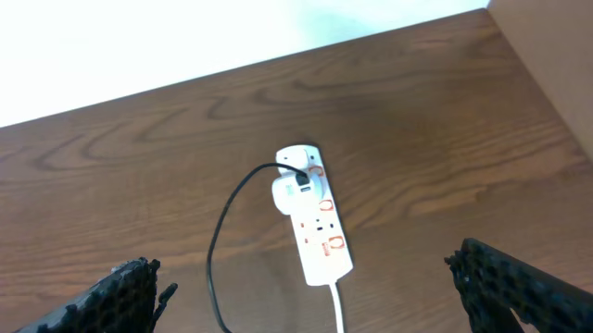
fingertips to the white plug block seen at (326, 260), forward component along the tool axis only in centimetres? Leave out the unit.
Answer: 24.3
